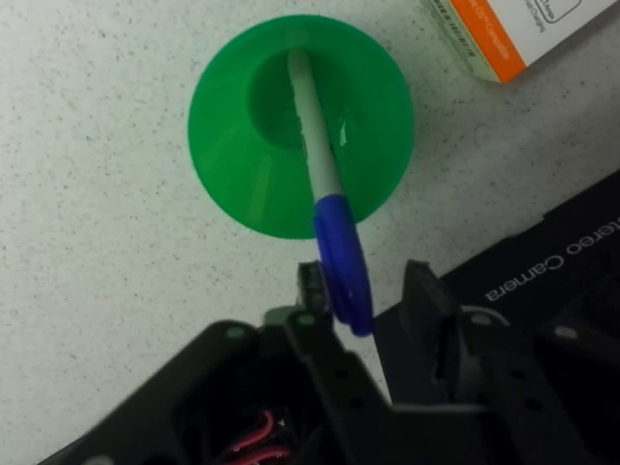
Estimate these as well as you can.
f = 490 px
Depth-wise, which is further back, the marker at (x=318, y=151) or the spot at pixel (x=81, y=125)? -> the spot at pixel (x=81, y=125)
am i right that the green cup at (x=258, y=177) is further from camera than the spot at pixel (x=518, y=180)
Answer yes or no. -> no
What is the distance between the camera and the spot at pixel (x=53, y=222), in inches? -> 10.2 inches
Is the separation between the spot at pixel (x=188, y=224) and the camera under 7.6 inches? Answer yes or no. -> no
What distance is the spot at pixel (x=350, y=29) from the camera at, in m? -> 0.156 metres
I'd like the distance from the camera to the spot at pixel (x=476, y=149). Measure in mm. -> 254 millimetres
